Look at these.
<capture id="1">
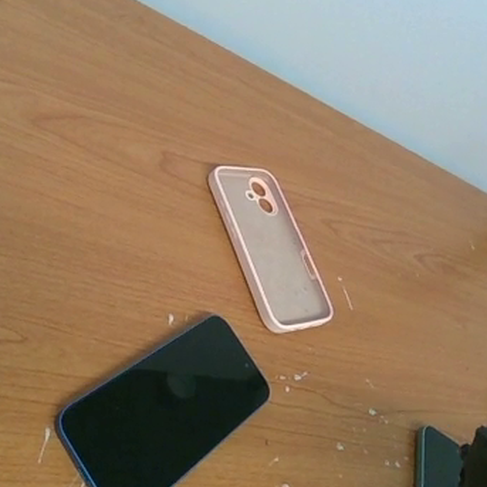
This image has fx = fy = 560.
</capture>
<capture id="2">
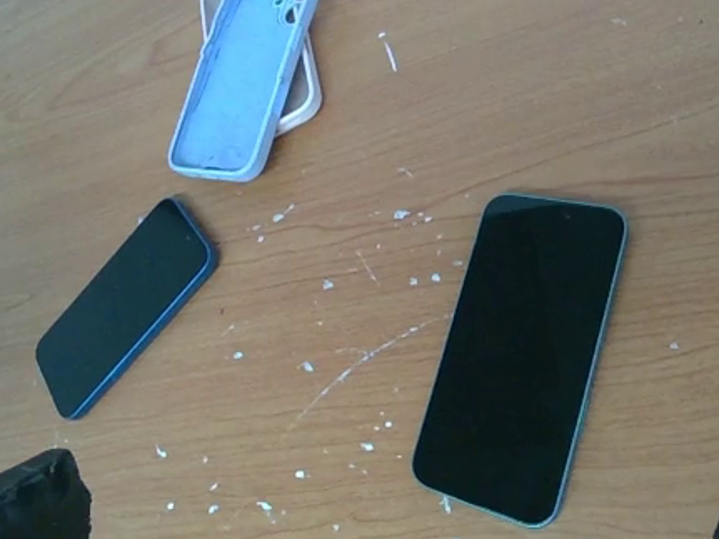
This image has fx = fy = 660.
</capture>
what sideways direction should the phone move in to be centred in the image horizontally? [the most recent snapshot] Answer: Left
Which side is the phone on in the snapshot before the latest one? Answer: Left
